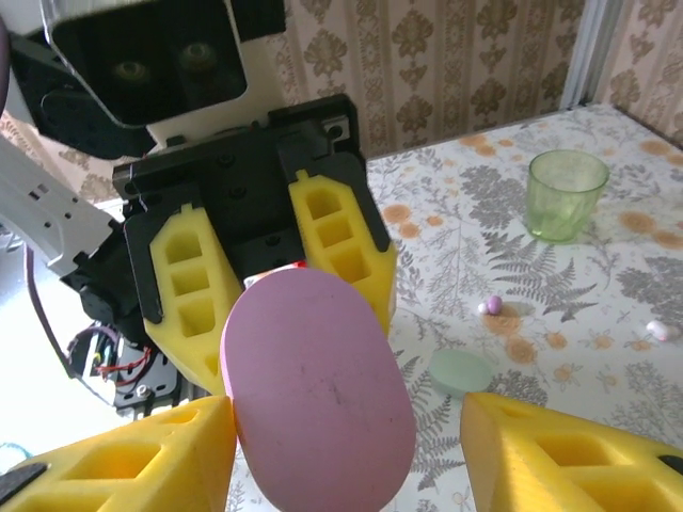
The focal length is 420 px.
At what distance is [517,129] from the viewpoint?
27.75 inches

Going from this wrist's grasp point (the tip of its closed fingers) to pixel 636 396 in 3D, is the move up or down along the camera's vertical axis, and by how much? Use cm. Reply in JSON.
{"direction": "down", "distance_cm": 9.4}

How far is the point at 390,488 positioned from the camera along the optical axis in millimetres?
89

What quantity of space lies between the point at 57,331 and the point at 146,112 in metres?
0.544

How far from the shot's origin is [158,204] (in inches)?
5.44

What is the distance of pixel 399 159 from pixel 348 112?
1.792ft

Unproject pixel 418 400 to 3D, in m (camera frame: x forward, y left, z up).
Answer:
(0.405, -0.072, -0.141)

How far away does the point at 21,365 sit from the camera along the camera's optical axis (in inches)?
19.76

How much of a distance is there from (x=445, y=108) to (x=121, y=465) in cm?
78.6

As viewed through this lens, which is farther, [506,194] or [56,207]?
[506,194]

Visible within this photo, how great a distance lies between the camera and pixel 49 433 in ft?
1.426

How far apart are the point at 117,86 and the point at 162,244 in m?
0.047

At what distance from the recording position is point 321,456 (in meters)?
0.087

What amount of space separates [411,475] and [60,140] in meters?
0.363

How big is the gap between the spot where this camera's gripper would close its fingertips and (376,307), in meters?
0.038

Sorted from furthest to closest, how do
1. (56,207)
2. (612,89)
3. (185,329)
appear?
(612,89) > (56,207) > (185,329)

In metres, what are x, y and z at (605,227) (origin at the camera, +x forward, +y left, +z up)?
(0.525, -0.332, 0.036)

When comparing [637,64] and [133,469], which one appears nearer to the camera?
[133,469]

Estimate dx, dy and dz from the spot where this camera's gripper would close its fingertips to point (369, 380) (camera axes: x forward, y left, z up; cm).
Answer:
(0.4, -0.5, 0.6)

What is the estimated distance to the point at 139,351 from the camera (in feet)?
1.563

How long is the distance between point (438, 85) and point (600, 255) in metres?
0.402

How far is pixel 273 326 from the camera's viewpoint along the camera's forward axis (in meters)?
0.097

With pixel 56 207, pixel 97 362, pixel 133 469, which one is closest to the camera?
pixel 133 469

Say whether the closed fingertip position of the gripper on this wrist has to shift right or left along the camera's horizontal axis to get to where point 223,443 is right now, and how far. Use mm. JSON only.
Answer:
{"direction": "left", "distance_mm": 26}

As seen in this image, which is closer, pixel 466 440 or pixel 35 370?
pixel 466 440

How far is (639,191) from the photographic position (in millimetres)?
563

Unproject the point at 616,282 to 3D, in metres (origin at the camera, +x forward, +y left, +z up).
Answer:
(0.467, -0.308, -0.030)
